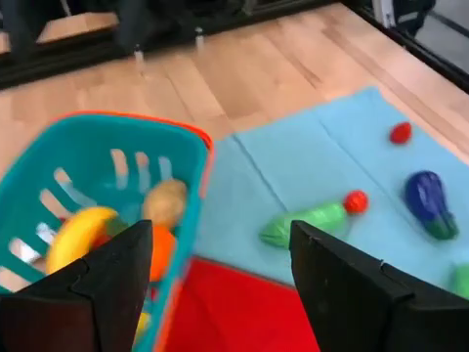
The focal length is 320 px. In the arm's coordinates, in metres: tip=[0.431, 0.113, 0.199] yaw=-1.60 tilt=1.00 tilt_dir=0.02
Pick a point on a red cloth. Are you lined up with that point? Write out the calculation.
Red cloth: at (239, 314)
Where the gripper would land if it went straight down: (226, 343)
Error right in the image ≈ 0.013 m
Error up in the image ≈ 0.023 m
Image right, in the arm's axes = (cos(yaw), sin(yaw)) = (cos(-1.60), sin(-1.60)) = (-0.029, -1.000)
Image up, in the arm's axes = (-sin(yaw), cos(yaw)) = (1.000, -0.029)
Move = error right × image right + error up × image up = 0.013 × (-0.029, -1.000) + 0.023 × (1.000, -0.029) = (0.023, -0.014) m
New position = tip + move = (0.431, 0.113) + (0.023, -0.014) = (0.454, 0.099) m
Length of the move = √(0.023² + (-0.014)²) = 0.027 m
Lined up (within 0.02 m)? 0.027 ≥ 0.02, so no
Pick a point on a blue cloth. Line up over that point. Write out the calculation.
Blue cloth: at (291, 164)
Where the gripper would land if it went straight down: (226, 343)
Error right in the image ≈ 0.090 m
Error up in the image ≈ 0.189 m
Image right, in the arm's axes = (cos(yaw), sin(yaw)) = (cos(-1.60), sin(-1.60)) = (-0.029, -1.000)
Image up, in the arm's axes = (-sin(yaw), cos(yaw)) = (1.000, -0.029)
Move = error right × image right + error up × image up = 0.090 × (-0.029, -1.000) + 0.189 × (1.000, -0.029) = (0.186, -0.095) m
New position = tip + move = (0.431, 0.113) + (0.186, -0.095) = (0.617, 0.018) m
Length of the move = √(0.186² + (-0.095)²) = 0.209 m
Lined up to begin with (within 0.02 m)? 0.209 ≥ 0.02, so no
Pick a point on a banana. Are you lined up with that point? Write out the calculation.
Banana: at (94, 223)
Where the gripper would land if it went straight down: (226, 343)
Error right in the image ≈ -0.121 m
Error up in the image ≈ 0.102 m
Image right, in the arm's axes = (cos(yaw), sin(yaw)) = (cos(-1.60), sin(-1.60)) = (-0.029, -1.000)
Image up, in the arm's axes = (-sin(yaw), cos(yaw)) = (1.000, -0.029)
Move = error right × image right + error up × image up = -0.121 × (-0.029, -1.000) + 0.102 × (1.000, -0.029) = (0.106, 0.118) m
New position = tip + move = (0.431, 0.113) + (0.106, 0.118) = (0.537, 0.231) m
Length of the move = √(0.106² + 0.118²) = 0.159 m
Lined up (within 0.02 m)? 0.159 ≥ 0.02, so no
